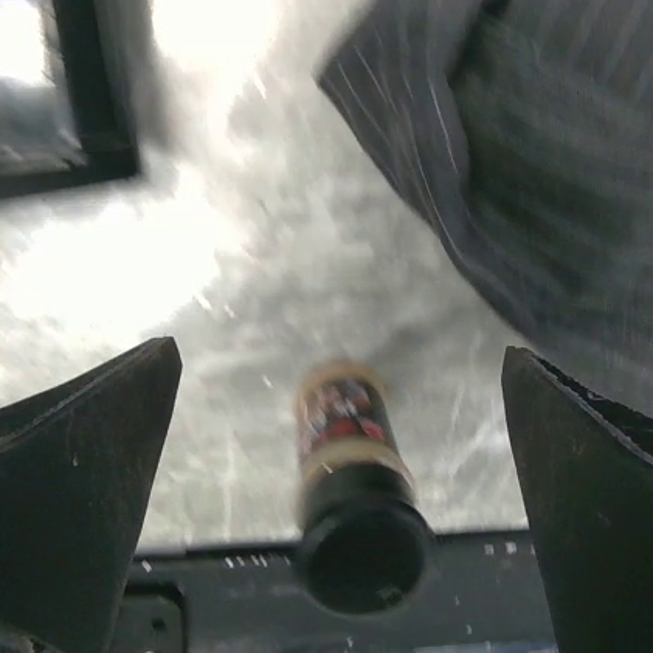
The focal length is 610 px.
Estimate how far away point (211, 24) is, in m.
0.224
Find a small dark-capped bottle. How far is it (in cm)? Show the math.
Pixel: (368, 537)
Opposite edges: (302, 488), (412, 487)
Size in pixels = √((412 − 302)² + (488 − 487)²) = 110 px
Actual size ≈ 3.3 cm
Distance from the camera = focal length × actual size ÷ size in pixels = 610 × 3.3 ÷ 110 = 18.3 cm
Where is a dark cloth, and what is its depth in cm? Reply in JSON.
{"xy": [608, 95], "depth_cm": 19.1}
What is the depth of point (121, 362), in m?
0.122
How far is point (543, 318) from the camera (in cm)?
22.4
